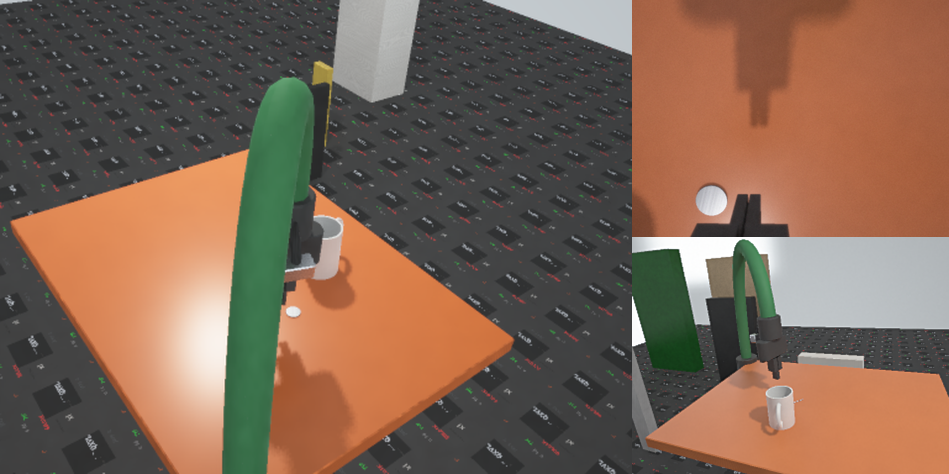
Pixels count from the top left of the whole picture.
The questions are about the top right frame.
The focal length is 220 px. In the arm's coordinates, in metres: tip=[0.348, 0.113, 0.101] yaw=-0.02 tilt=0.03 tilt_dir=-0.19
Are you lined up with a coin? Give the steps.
Coin: at (711, 200)
Where the gripper would land: (752, 173)
Gap right in the picture ≈ -0.031 m
Gap up in the picture ≈ -0.019 m
Picture right, in the arm's axes = (cos(yaw), sin(yaw)) = (cos(-0.02), sin(-0.02)) = (1.000, -0.020)
Picture up, in the arm's axes = (-sin(yaw), cos(yaw)) = (0.020, 1.000)
Move = gap right × picture right + gap up × picture up = -0.031 × (1.000, -0.020) + (-0.019) × (0.020, 1.000) = (-0.031, -0.018) m
Goal = tip + move = (0.348, 0.113) + (-0.031, -0.018) = (0.317, 0.095) m
Length of the move = √((-0.031)² + (-0.018)²) = 0.036 m
Lined up (within 0.02 m)? 0.036 ≥ 0.02, so no
